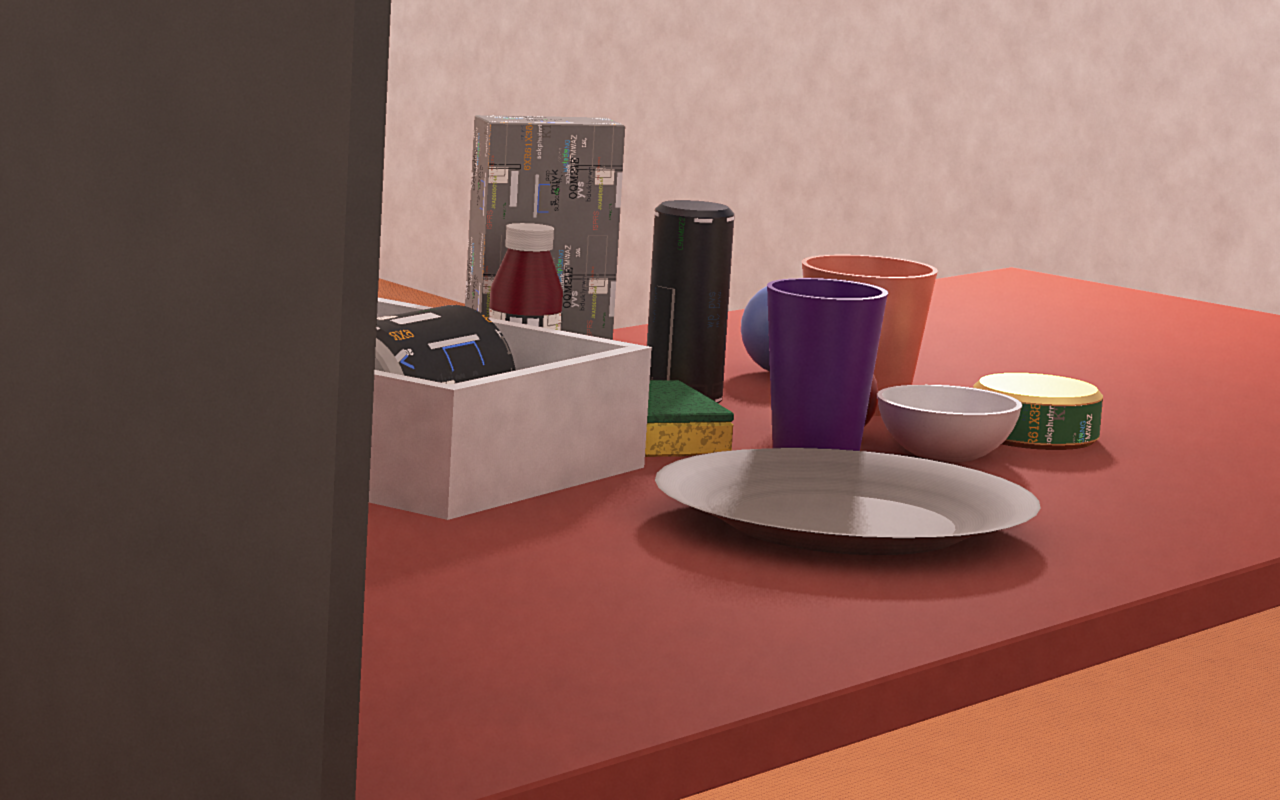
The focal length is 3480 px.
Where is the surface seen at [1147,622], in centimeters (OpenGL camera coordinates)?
(27.5, -12.1, -188.7)

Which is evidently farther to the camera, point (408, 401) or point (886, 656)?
point (408, 401)

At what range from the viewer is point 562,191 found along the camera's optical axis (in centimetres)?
224.0

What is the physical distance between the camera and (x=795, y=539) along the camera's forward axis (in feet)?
6.341

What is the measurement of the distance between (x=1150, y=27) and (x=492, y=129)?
3603 millimetres

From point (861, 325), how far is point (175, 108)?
31.49 inches

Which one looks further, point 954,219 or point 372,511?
point 954,219

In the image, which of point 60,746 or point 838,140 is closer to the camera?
point 60,746

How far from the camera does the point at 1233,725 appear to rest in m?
4.523

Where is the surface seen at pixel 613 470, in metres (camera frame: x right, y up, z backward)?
(-0.016, -0.043, -2.101)

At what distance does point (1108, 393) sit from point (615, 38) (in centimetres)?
441.3

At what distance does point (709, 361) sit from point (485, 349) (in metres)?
0.250

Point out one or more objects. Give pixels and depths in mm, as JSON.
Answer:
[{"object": "can", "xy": [690, 294], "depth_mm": 2289}]

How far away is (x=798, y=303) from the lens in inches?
83.16

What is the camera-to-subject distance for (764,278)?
6492 millimetres

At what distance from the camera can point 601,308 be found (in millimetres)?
2265

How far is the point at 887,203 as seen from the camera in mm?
6207

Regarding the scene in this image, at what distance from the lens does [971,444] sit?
2.178 m
